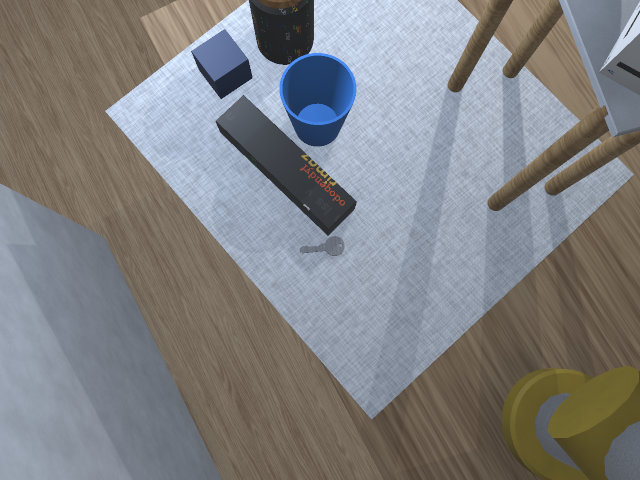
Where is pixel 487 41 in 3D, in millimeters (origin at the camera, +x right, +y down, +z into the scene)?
(172, -204, 585)

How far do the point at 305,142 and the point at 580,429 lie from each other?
0.417 metres

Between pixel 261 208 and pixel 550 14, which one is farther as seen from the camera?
pixel 261 208

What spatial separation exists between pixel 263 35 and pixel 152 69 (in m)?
0.928

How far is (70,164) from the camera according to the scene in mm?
1423

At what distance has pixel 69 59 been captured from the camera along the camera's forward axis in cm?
147.5

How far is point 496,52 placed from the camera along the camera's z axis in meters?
0.712

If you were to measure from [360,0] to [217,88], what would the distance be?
22.0 centimetres

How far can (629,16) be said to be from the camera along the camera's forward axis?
1.360 ft

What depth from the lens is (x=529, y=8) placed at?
725mm

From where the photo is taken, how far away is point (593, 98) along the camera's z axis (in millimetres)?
703

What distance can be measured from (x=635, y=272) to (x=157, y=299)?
1.036 meters

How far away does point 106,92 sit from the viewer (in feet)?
4.787

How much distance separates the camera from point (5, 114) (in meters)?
1.446

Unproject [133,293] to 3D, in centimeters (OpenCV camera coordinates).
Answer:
(-44.7, 12.8, 136.6)

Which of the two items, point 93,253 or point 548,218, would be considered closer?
point 548,218

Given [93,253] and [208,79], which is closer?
[208,79]

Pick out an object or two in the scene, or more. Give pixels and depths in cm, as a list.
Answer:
- cup [317, 96]: 67.7 cm
- block [222, 64]: 65.4 cm
